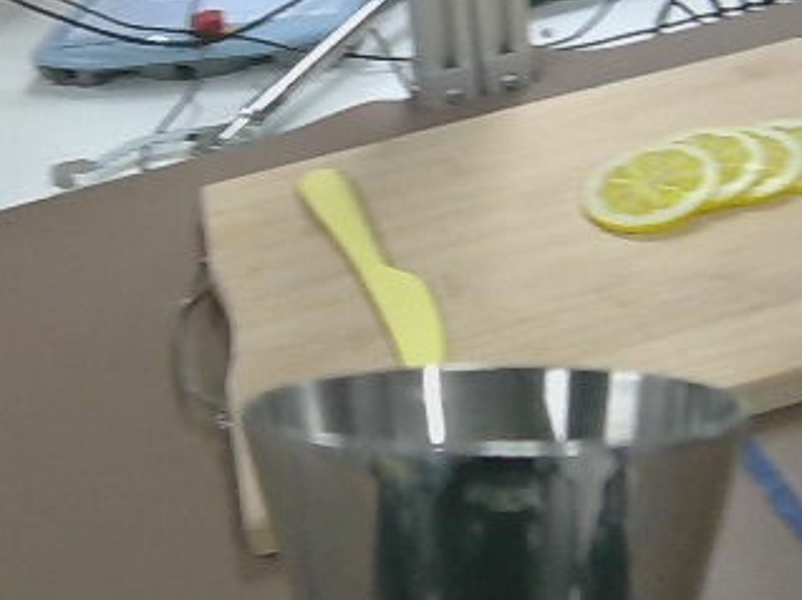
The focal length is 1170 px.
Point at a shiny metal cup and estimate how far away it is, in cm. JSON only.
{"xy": [495, 533], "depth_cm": 9.2}
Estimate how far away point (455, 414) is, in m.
0.15
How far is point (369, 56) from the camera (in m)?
0.98
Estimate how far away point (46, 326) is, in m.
0.54
